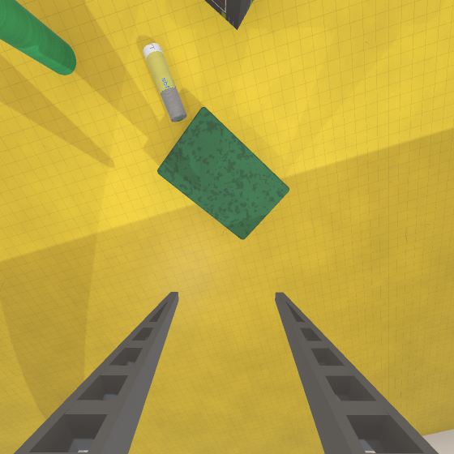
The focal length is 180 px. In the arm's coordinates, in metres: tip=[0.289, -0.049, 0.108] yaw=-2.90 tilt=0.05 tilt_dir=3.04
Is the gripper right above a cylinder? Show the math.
Cylinder: pixel (35, 38)
Spot straight below the gripper: (222, 236)
Gap right in the image ≈ -0.120 m
Gap up in the image ≈ 0.148 m
Image right, in the arm's axes = (cos(yaw), sin(yaw)) = (cos(-2.90), sin(-2.90)) = (-0.971, -0.239)
Image up, in the arm's axes = (-sin(yaw), cos(yaw)) = (0.239, -0.971)
Move = gap right × image right + gap up × image up = -0.120 × (-0.971, -0.239) + 0.148 × (0.239, -0.971) = (0.152, -0.115) m
New position = tip + move = (0.289, -0.049) + (0.152, -0.115) = (0.441, -0.164) m
Length of the move = √(0.152² + (-0.115)²) = 0.191 m
Lined up (within 0.02 m)? 0.191 ≥ 0.02, so no
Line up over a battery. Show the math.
Battery: pixel (164, 82)
Spot straight below the gripper: (222, 236)
Gap right in the image ≈ -0.046 m
Gap up in the image ≈ 0.135 m
Image right, in the arm's axes = (cos(yaw), sin(yaw)) = (cos(-2.90), sin(-2.90)) = (-0.971, -0.239)
Image up, in the arm's axes = (-sin(yaw), cos(yaw)) = (0.239, -0.971)
Move = gap right × image right + gap up × image up = -0.046 × (-0.971, -0.239) + 0.135 × (0.239, -0.971) = (0.077, -0.120) m
New position = tip + move = (0.289, -0.049) + (0.077, -0.120) = (0.366, -0.169) m
Length of the move = √(0.077² + (-0.120)²) = 0.143 m
Lined up already (within 0.02 m)? 0.143 ≥ 0.02, so no
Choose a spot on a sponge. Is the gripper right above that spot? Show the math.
Sponge: pixel (222, 175)
Spot straight below the gripper: (222, 236)
Gap right in the image ≈ -0.001 m
Gap up in the image ≈ 0.065 m
Image right, in the arm's axes = (cos(yaw), sin(yaw)) = (cos(-2.90), sin(-2.90)) = (-0.971, -0.239)
Image up, in the arm's axes = (-sin(yaw), cos(yaw)) = (0.239, -0.971)
Move = gap right × image right + gap up × image up = -0.001 × (-0.971, -0.239) + 0.065 × (0.239, -0.971) = (0.017, -0.063) m
New position = tip + move = (0.289, -0.049) + (0.017, -0.063) = (0.306, -0.112) m
Length of the move = √(0.017² + (-0.063)²) = 0.065 m
Lined up (within 0.02 m)? 0.065 ≥ 0.02, so no
